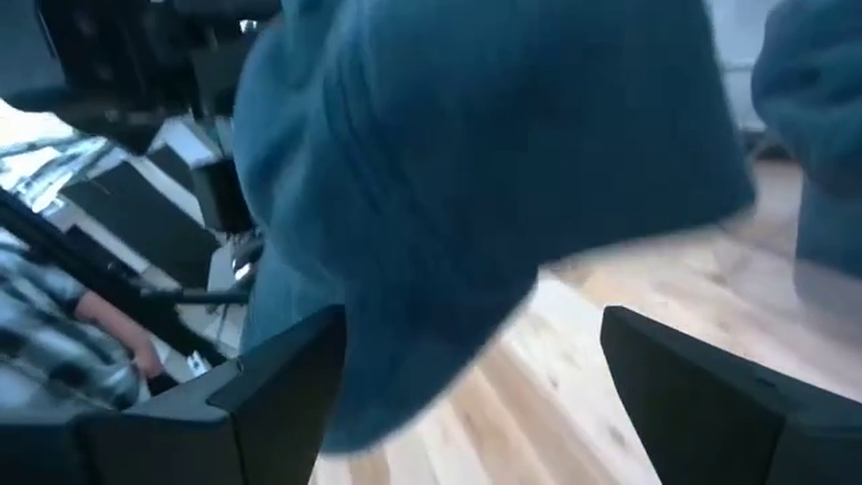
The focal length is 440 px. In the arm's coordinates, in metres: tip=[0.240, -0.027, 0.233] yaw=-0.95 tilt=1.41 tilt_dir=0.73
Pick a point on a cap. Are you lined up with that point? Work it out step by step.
Cap: pixel (499, 175)
Going straight down, the gripper lands at: (474, 321)
Offset right in the picture ≈ 0.024 m
Offset up in the picture ≈ 0.000 m
Picture right, in the arm's axes = (cos(yaw), sin(yaw)) = (cos(-0.95), sin(-0.95)) = (0.582, -0.813)
Picture up, in the arm's axes = (-sin(yaw), cos(yaw)) = (0.813, 0.582)
Move = offset right × picture right + offset up × picture up = 0.024 × (0.582, -0.813) + 0.000 × (0.813, 0.582) = (0.014, -0.020) m
Goal = tip + move = (0.240, -0.027) + (0.014, -0.020) = (0.254, -0.047) m
Distance to move = √(0.014² + (-0.020)²) = 0.024 m
Lined up (within 0.02 m)? 0.024 ≥ 0.02, so no
